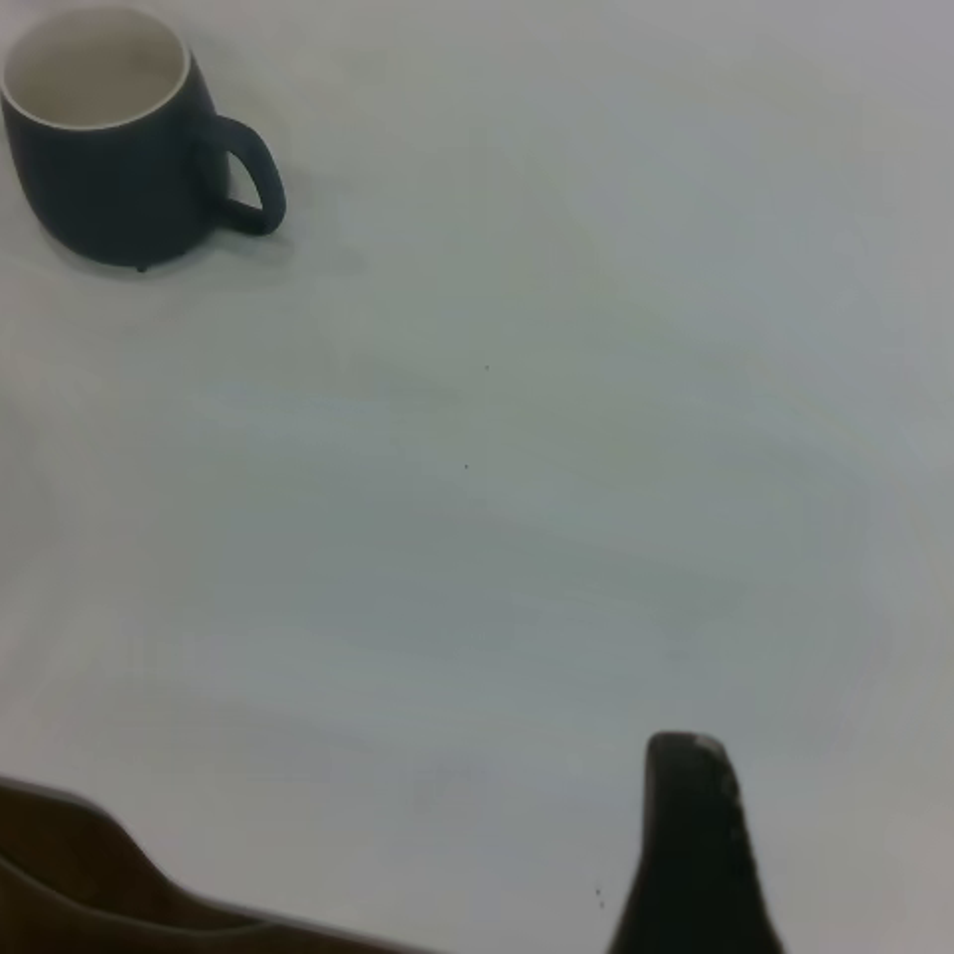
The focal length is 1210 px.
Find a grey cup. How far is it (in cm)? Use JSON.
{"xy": [114, 150], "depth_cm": 50.6}
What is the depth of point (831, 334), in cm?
57.0
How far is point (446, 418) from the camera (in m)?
0.54
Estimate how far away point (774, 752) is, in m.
0.47
